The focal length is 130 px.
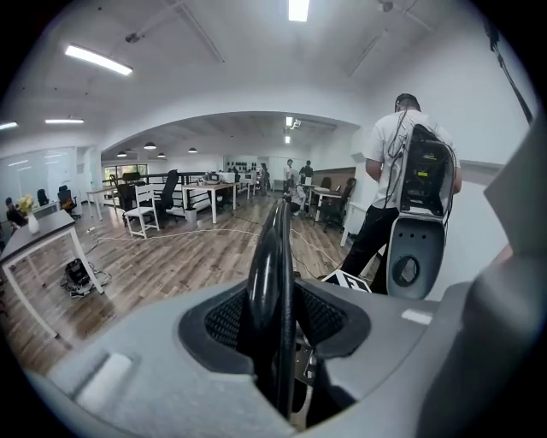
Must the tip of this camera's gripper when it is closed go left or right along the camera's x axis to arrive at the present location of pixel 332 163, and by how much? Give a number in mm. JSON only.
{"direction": "right", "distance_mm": 2027}

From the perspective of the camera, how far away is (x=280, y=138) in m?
4.877

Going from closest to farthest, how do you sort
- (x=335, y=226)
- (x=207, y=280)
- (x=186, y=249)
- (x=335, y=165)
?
(x=207, y=280)
(x=186, y=249)
(x=335, y=226)
(x=335, y=165)

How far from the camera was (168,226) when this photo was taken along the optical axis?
2.221 m

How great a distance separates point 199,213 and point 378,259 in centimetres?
393.8

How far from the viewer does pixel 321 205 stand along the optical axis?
2.926 metres

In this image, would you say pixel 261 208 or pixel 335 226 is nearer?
pixel 335 226

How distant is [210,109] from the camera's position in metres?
1.986

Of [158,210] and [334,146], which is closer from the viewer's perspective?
[158,210]

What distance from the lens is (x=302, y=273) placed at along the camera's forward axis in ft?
4.718

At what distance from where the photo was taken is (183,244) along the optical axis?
1.746 metres

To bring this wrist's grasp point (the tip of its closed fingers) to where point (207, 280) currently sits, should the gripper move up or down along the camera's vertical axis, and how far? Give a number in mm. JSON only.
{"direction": "down", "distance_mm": 628}

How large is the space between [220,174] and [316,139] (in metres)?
4.469

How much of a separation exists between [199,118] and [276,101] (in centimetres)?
166.3

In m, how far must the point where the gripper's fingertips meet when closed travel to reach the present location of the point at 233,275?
1.426

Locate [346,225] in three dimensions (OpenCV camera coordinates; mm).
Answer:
(1269, 156, 2004)

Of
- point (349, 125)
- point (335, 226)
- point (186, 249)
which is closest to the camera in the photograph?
point (186, 249)

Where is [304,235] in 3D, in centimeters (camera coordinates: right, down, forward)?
(63.4, 37.5, 242.2)

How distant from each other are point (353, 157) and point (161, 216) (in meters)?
4.534

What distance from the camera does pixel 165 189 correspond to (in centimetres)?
231.9

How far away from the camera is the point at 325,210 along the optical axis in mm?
2745

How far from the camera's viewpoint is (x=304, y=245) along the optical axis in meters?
2.050

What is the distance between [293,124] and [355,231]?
13.124 ft

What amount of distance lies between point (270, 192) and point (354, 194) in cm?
391.6

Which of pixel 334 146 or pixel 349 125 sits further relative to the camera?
pixel 334 146

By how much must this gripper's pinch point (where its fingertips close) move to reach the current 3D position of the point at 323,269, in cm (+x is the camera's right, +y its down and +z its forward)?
(65.1, 63.2, 139.9)

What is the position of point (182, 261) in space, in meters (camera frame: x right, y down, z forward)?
(-1.136, 0.575, 1.399)
